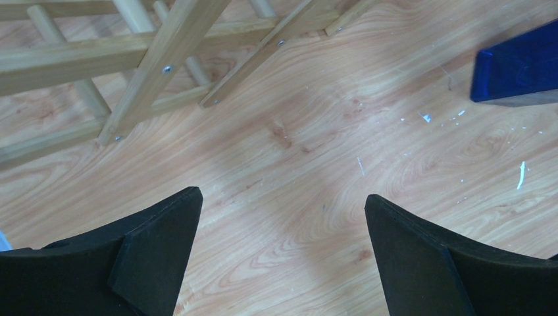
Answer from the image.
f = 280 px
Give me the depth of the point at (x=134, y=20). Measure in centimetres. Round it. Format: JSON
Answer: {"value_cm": 14}
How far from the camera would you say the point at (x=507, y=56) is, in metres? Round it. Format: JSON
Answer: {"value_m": 0.27}
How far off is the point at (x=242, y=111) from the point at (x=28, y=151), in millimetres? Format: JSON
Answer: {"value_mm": 184}
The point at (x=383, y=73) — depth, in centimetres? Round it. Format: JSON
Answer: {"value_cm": 32}
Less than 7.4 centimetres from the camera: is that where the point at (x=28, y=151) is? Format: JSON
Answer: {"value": false}
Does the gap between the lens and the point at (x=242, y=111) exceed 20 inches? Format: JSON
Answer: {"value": false}
